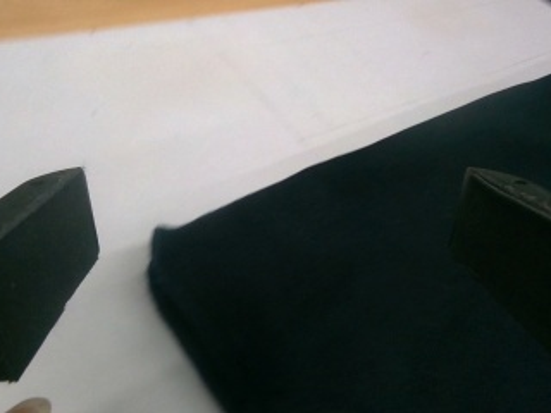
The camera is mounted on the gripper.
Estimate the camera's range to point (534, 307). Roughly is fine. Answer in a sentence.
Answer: Its depth is about 69 mm.
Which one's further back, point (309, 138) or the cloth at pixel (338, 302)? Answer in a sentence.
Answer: Point (309, 138) is further.
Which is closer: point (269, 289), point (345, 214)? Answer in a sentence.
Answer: Point (269, 289) is closer to the camera.
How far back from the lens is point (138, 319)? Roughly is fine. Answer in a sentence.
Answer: It's 153 mm away.
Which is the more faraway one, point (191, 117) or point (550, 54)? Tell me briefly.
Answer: point (550, 54)
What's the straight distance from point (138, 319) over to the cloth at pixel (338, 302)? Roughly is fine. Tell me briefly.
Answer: roughly 89 mm
